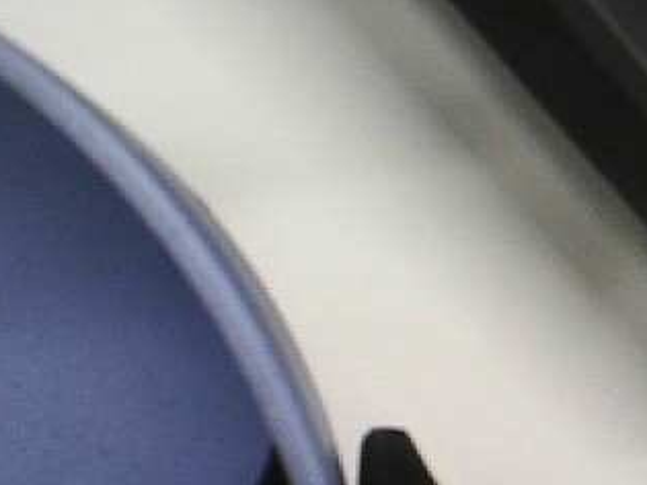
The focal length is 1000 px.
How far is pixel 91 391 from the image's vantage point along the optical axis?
14.1 centimetres

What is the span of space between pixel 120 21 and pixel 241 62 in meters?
0.042

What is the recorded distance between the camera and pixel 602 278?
1.087 ft

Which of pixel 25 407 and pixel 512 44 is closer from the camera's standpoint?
pixel 25 407

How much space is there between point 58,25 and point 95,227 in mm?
217

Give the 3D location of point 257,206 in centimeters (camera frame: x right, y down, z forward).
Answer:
(-2.3, -1.2, 34.7)

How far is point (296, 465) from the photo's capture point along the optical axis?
0.341 ft

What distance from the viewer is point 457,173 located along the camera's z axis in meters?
0.326

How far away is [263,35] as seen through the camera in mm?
320

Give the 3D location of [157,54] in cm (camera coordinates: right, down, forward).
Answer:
(-5.4, -6.2, 33.1)

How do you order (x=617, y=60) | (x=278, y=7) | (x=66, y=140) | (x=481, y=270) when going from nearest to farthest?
1. (x=66, y=140)
2. (x=617, y=60)
3. (x=278, y=7)
4. (x=481, y=270)

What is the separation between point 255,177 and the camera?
1.123 ft

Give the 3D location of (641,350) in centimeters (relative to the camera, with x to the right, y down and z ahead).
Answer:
(10.8, 3.7, 34.0)

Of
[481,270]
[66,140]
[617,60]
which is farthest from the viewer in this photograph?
[481,270]

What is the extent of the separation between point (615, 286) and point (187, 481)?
22.6 cm

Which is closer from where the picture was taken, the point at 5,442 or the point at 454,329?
the point at 5,442

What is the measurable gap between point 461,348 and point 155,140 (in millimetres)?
129

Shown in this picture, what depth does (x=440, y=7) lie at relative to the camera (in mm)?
303

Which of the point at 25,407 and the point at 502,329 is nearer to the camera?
the point at 25,407

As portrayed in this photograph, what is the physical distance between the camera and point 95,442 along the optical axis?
0.141 m

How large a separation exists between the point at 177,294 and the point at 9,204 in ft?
0.086

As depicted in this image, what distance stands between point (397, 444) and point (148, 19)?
0.807 ft

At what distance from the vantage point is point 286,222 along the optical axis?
0.347m
